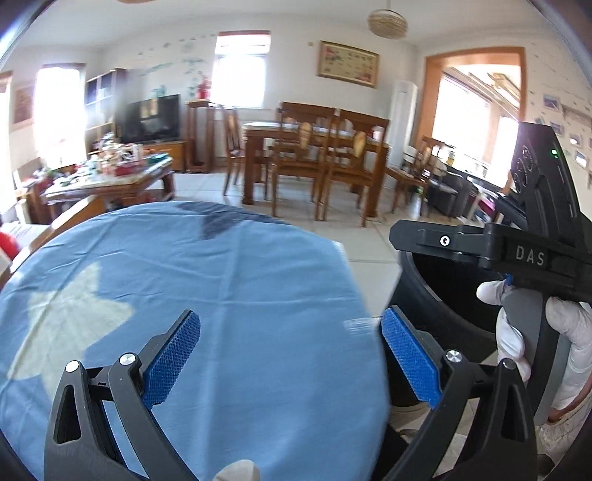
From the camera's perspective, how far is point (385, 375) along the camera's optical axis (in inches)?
6.30

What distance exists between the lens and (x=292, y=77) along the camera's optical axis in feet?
9.108

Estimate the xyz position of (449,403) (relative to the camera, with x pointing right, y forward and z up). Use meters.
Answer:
(0.045, 0.042, -0.044)

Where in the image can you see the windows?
(241, 70)

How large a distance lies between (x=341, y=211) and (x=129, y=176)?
2.050m

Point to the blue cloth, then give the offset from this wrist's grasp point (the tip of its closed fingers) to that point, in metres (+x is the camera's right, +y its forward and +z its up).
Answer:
[221, 296], offset (-0.073, 0.096, -0.016)

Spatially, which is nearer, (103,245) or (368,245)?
(103,245)

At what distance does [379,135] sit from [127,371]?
6.502 feet

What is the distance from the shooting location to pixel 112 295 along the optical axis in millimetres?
198

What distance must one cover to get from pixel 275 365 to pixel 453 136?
14.948 ft

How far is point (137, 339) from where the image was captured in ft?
0.534

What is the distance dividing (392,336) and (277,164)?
1889 millimetres

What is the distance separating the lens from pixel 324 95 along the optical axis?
292.4 cm

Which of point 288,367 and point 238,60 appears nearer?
point 288,367

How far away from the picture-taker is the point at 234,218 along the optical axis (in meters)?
0.366

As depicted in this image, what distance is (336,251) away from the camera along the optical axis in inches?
12.85

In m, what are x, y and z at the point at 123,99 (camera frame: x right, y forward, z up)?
(-2.890, 2.460, 2.533)

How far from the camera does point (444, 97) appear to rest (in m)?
2.636

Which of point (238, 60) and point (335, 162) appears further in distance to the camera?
point (238, 60)
